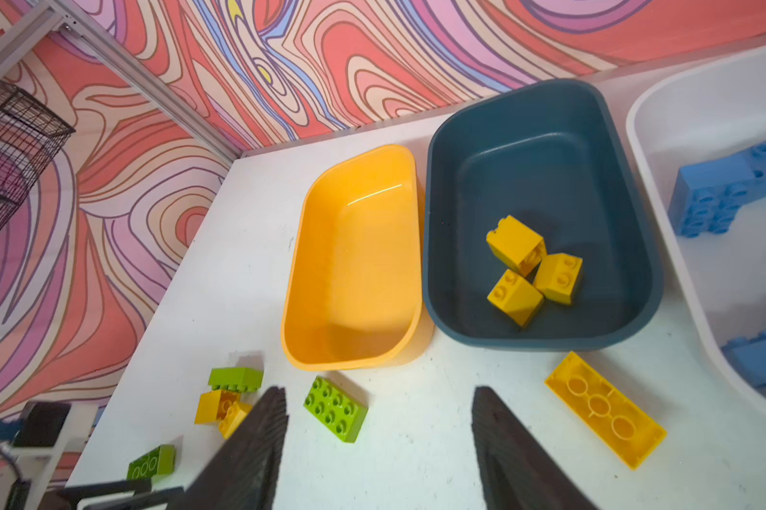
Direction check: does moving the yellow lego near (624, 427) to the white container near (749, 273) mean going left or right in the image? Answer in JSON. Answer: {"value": "right"}
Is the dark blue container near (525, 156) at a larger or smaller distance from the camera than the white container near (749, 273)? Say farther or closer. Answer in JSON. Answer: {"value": "farther"}
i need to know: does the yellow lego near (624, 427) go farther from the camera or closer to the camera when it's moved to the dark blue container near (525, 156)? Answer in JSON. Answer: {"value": "farther"}
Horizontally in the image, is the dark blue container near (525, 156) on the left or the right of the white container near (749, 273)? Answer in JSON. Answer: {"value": "left"}
